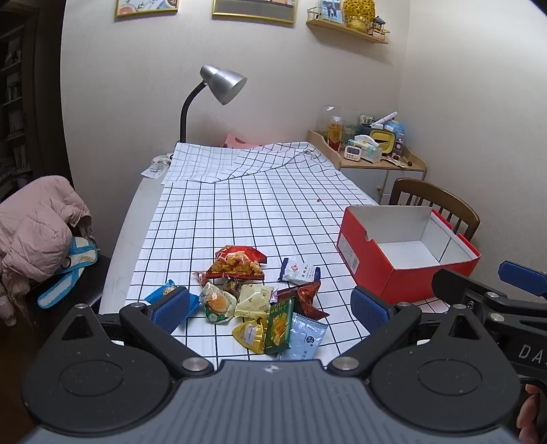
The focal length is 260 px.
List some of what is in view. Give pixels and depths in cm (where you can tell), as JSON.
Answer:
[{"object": "green packet", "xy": [280, 324], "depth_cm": 35.4}, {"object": "pale blue sachet", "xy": [306, 336], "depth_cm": 34.6}, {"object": "dark red foil wrapper", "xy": [304, 297], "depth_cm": 39.3}, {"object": "open red box", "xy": [407, 253], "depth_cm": 59.4}, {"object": "wooden chair", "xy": [434, 202]}, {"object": "silver lamp", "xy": [219, 85], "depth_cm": 79.9}]

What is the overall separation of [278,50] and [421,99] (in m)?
0.832

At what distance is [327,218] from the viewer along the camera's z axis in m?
0.706

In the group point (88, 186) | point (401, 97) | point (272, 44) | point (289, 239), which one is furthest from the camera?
point (401, 97)

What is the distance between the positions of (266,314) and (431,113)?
1.348 meters

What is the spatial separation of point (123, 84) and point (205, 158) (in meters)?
0.548

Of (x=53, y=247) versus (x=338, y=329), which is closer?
(x=338, y=329)

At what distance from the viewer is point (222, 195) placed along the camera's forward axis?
0.771 meters

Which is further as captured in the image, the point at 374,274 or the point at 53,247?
the point at 53,247

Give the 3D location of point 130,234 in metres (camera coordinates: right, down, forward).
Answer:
(-0.347, 0.017, 0.563)

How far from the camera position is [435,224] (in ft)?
1.887

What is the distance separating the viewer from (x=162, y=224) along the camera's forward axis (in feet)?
2.015

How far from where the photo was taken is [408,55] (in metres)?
1.110

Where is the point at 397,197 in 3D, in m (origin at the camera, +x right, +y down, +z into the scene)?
(0.588, -0.142, 1.080)

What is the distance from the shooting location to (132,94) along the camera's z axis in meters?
0.917

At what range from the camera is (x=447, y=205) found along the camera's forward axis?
0.942 meters

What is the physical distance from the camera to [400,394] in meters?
0.044

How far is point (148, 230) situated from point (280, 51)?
39.43 inches
